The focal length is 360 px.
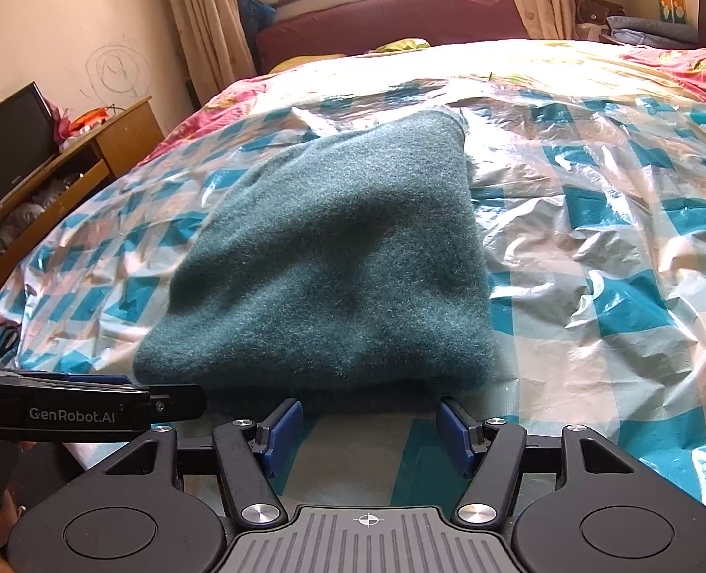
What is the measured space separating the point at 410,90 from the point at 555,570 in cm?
63.9

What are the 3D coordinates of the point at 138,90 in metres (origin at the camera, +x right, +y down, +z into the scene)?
(-1.322, -1.229, 1.761)

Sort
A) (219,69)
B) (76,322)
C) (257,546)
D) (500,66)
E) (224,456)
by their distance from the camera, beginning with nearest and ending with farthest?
1. (257,546)
2. (224,456)
3. (76,322)
4. (500,66)
5. (219,69)

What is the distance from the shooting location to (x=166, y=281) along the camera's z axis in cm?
34.2

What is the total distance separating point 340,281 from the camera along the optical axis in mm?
207

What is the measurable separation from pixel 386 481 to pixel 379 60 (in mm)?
1121

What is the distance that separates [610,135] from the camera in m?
0.34

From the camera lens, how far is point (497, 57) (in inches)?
29.85

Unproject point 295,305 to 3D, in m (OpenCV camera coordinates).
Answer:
(-0.031, 0.010, 0.201)

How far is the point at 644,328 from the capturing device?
0.17 metres

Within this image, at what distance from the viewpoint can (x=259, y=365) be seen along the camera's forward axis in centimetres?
18.6

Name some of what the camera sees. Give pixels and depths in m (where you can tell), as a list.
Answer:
- wooden desk (97, 148): 1.145 m
- bed (691, 69)

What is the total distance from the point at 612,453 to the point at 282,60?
2.47 meters

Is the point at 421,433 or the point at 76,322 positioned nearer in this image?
the point at 421,433

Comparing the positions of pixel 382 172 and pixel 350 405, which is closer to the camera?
pixel 350 405

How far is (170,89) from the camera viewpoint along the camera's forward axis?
1997mm

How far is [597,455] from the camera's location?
67 mm

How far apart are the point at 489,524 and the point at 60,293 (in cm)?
63.6
